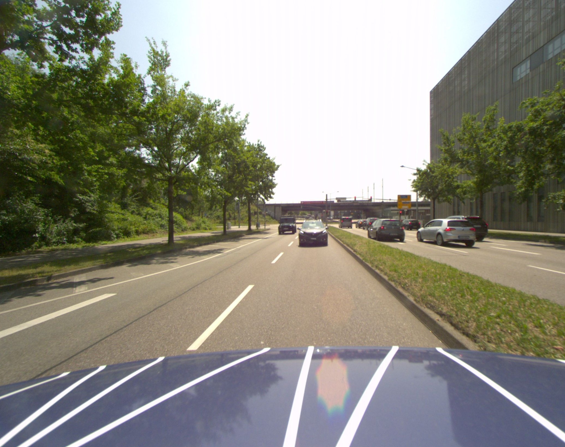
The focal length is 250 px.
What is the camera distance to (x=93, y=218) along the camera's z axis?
19293 mm

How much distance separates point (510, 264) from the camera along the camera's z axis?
7641 mm

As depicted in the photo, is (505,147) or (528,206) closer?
(505,147)

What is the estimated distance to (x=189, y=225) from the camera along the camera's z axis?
3534 cm

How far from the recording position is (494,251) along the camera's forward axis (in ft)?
36.6

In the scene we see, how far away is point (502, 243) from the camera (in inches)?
590

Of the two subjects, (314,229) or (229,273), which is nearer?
(229,273)

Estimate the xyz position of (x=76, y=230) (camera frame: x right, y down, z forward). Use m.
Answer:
(-13.17, 0.45, 18.00)

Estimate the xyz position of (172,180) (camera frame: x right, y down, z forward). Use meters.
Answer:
(-7.02, -2.81, 17.25)

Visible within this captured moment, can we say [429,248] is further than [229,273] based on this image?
Yes

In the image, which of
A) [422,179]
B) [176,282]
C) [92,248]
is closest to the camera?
[176,282]

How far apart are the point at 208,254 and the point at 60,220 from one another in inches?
419

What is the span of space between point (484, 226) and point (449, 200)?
23.8m

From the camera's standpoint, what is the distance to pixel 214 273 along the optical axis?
8509 mm

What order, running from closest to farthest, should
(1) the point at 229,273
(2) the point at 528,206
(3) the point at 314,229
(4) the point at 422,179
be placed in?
(1) the point at 229,273 → (3) the point at 314,229 → (2) the point at 528,206 → (4) the point at 422,179

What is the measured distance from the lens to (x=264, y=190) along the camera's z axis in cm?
3352

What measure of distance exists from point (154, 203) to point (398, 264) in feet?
114

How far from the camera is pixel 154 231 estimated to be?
977 inches

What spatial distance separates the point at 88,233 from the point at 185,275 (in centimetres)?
1354

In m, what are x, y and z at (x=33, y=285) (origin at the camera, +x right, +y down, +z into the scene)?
(-6.61, 1.66, 7.59)

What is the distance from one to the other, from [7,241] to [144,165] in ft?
23.0

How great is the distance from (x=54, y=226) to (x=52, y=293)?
1209 centimetres

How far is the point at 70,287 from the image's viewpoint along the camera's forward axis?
7.63m
